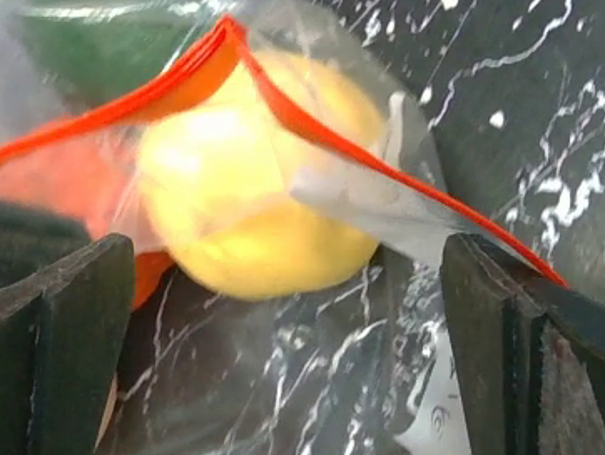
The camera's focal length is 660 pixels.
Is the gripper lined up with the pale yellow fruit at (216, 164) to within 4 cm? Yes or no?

yes

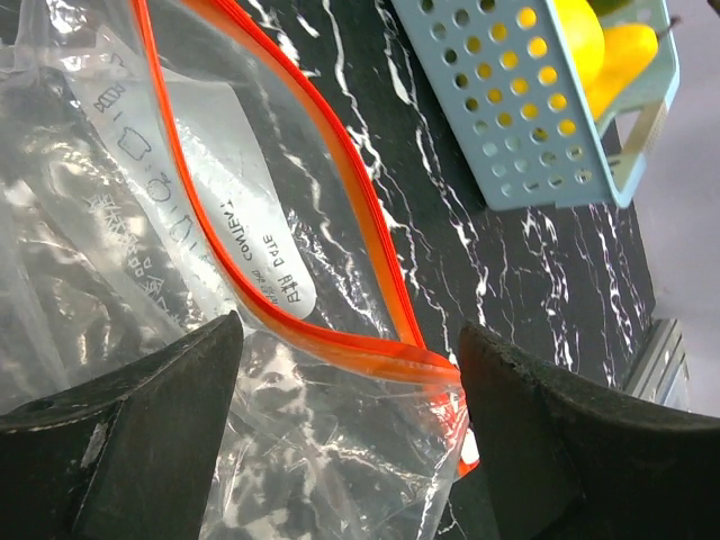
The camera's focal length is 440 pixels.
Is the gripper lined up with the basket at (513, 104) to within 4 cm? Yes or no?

no

